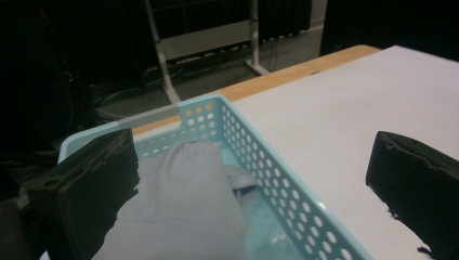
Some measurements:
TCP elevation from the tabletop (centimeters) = 17.8
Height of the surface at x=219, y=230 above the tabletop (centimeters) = 8.8
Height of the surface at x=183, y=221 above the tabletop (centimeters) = 10.2
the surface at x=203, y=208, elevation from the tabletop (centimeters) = 9.9
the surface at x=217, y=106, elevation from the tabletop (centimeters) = 7.0
